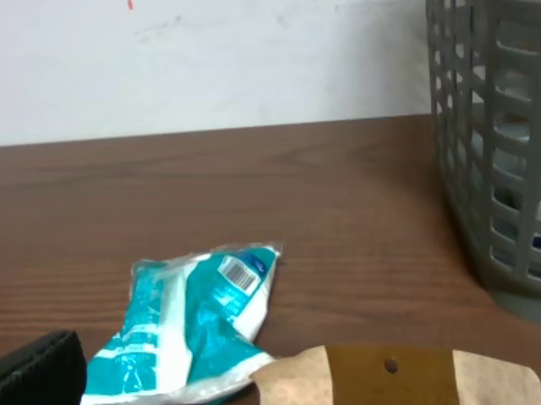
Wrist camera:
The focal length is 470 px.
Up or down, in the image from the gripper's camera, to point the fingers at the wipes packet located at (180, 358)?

down

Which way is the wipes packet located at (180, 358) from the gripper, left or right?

left

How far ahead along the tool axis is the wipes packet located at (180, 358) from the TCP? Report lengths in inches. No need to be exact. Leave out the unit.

5

